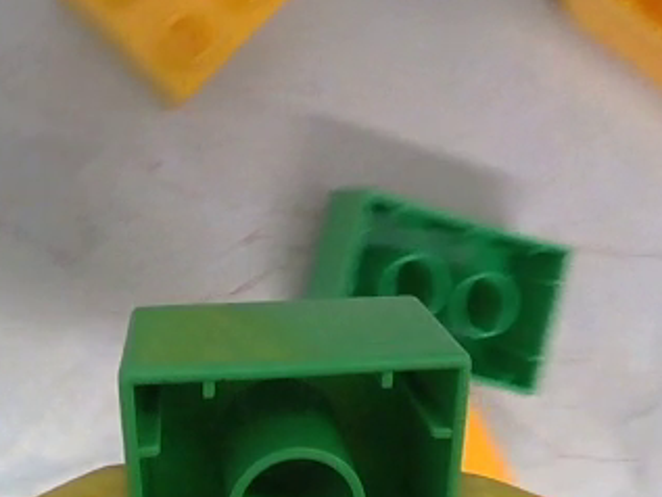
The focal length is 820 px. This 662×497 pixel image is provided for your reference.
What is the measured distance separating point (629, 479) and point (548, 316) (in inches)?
2.59

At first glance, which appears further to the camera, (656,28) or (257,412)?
(656,28)

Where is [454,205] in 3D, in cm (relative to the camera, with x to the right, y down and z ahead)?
(2.8, -1.0, 18.9)

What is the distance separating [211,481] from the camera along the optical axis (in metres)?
0.087

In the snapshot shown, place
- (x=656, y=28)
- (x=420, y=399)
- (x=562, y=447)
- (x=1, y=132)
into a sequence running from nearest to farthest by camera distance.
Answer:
1. (x=420, y=399)
2. (x=1, y=132)
3. (x=656, y=28)
4. (x=562, y=447)

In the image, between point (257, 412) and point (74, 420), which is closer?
point (257, 412)

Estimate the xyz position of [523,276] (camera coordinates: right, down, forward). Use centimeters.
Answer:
(4.0, 0.6, 17.5)

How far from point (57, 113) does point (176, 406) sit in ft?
0.306

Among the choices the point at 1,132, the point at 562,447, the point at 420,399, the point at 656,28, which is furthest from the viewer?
the point at 562,447

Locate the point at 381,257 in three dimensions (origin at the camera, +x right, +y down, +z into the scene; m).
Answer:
(0.010, 0.002, 0.164)

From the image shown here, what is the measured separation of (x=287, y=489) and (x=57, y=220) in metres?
0.093

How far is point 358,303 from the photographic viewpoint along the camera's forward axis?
0.091 m

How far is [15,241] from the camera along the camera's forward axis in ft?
0.516

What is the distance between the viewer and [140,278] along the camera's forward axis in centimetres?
16.6

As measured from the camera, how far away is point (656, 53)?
18.4cm

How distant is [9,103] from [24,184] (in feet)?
0.053

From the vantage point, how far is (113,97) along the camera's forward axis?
0.161 meters

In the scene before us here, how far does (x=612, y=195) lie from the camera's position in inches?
7.98

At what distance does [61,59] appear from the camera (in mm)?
157

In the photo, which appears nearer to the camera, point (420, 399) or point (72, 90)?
point (420, 399)

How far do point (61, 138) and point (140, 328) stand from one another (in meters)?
0.087

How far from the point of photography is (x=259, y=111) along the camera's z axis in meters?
0.172

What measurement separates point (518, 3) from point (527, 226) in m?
0.052
